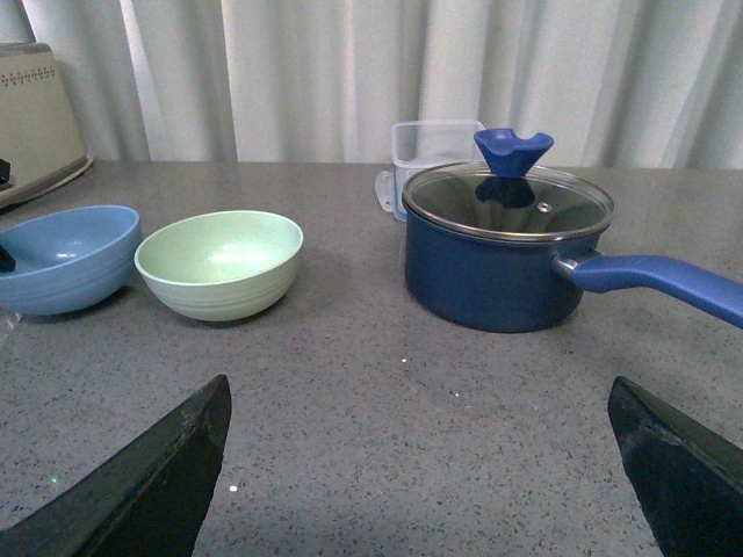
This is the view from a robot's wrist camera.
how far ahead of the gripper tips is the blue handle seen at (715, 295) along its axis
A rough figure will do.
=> 13cm
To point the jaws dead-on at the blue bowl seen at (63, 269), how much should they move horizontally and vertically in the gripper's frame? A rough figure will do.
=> Left: 23cm, down: 9cm
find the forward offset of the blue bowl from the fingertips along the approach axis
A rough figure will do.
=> 21cm
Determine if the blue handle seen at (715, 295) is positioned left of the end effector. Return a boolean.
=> False
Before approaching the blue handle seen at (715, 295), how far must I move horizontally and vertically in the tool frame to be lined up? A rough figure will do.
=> Right: 17cm, down: 5cm
